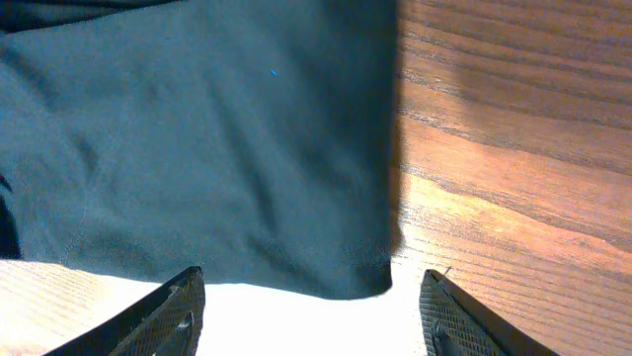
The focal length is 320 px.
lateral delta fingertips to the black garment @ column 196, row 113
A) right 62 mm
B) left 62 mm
B
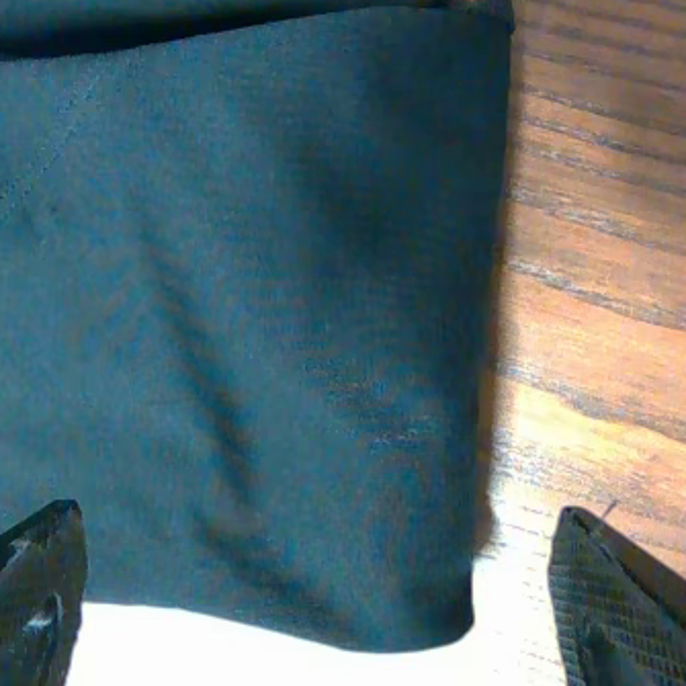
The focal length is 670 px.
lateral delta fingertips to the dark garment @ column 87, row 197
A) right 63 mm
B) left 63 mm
B
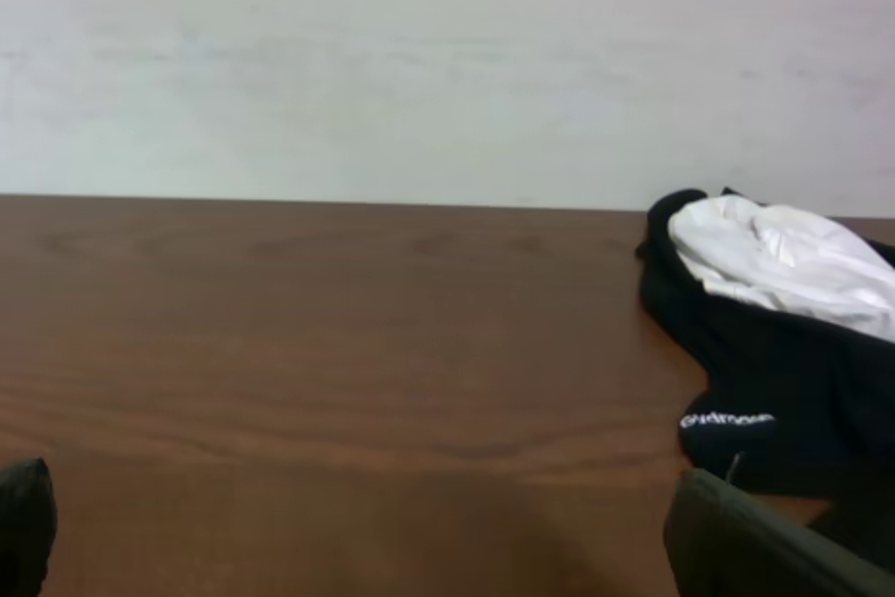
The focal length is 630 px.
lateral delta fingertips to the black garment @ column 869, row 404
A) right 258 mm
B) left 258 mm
A
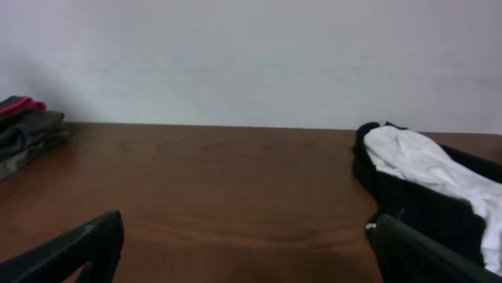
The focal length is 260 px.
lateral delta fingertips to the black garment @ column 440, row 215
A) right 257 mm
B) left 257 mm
A
